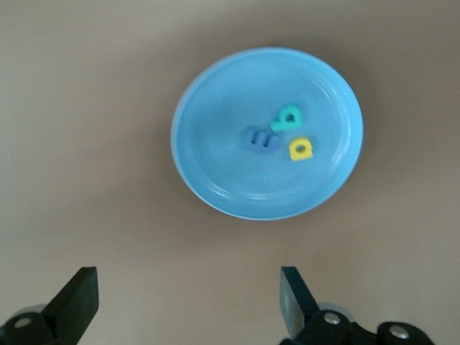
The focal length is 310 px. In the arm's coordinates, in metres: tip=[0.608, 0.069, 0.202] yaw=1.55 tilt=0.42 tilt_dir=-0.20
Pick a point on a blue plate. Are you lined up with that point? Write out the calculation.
Blue plate: pixel (216, 120)
Spot straight below the gripper: (213, 125)
Gap right in the image ~ 0.004 m
Gap up in the image ~ 0.006 m
Image right, in the arm's axes = (cos(yaw), sin(yaw)) = (cos(1.55), sin(1.55)) = (0.021, 1.000)
Image up, in the arm's axes = (-sin(yaw), cos(yaw)) = (-1.000, 0.021)
Move = gap right * image right + gap up * image up = 0.004 * (0.021, 1.000) + 0.006 * (-1.000, 0.021) = (-0.006, 0.004) m
Target = tip + move = (0.608, 0.069) + (-0.006, 0.004) = (0.602, 0.073) m
Length of the move = sqrt((-0.006)**2 + 0.004**2) = 0.007 m
Lined up (within 0.02 m)? 0.007 < 0.02, so yes
